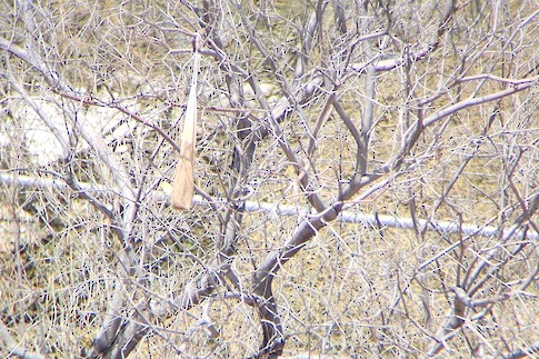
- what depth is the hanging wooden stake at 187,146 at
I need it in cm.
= 216
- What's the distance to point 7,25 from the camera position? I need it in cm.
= 212
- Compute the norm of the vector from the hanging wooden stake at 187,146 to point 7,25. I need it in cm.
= 45
